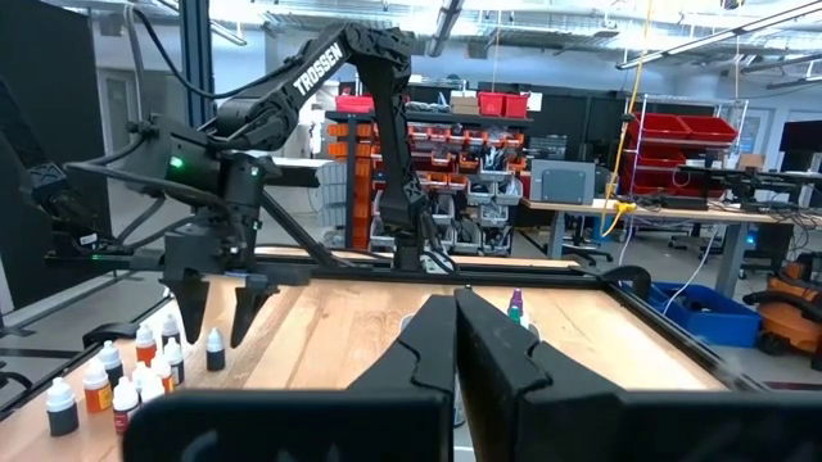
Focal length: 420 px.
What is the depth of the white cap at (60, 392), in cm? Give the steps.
Actual span: about 2.7 cm
Endpoints: (60, 377), (60, 411)
Span in pixels = 411 - 377 = 34 px
Depth = focal length * actual span / span in pixels = 420 * 2.7 / 34 = 33.4 cm
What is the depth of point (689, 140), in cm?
362.4
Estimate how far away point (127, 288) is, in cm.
267.2
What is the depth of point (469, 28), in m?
4.557
